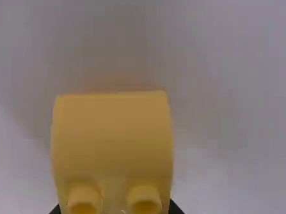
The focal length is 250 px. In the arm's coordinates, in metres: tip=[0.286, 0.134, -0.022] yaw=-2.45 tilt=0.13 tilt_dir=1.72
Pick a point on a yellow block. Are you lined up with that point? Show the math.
Yellow block: at (113, 150)
Spot straight below the gripper: (117, 212)
Gap right in the image: about 0.001 m
Gap up in the image: about 0.040 m
Image right, in the arm's axes = (cos(yaw), sin(yaw)) = (cos(-2.45), sin(-2.45)) = (-0.770, -0.638)
Image up, in the arm's axes = (-sin(yaw), cos(yaw)) = (0.638, -0.770)
Move = gap right * image right + gap up * image up = 0.001 * (-0.770, -0.638) + 0.040 * (0.638, -0.770) = (0.025, -0.031) m
Target = tip + move = (0.286, 0.134) + (0.025, -0.031) = (0.311, 0.103) m
Distance to move = sqrt(0.025^2 + (-0.031)^2) = 0.040 m
Lined up (within 0.02 m)? 0.040 >= 0.02, so no
